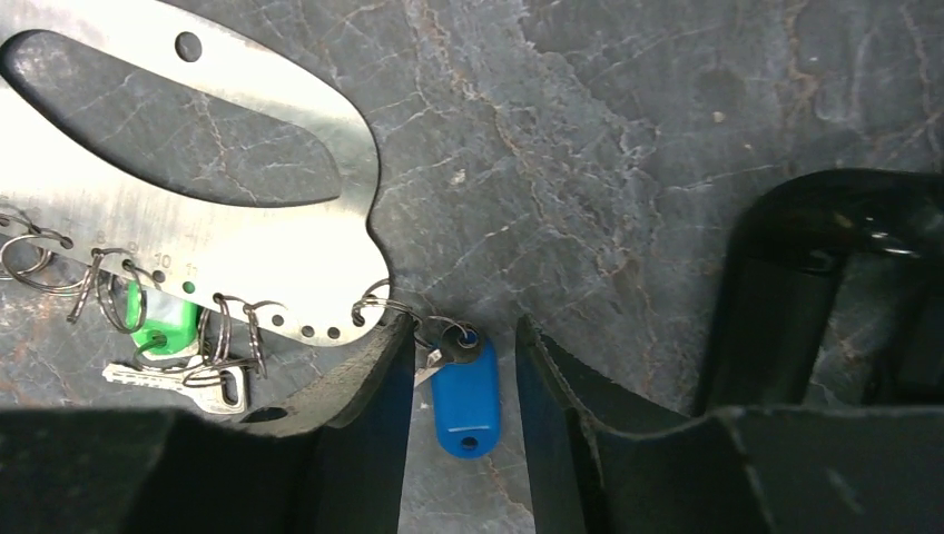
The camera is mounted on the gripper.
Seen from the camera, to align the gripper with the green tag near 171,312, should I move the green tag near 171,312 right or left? Right.
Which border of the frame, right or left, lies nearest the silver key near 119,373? Left.
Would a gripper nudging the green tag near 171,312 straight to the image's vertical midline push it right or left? Right.
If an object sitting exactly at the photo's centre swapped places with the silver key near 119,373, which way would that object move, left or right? Left.
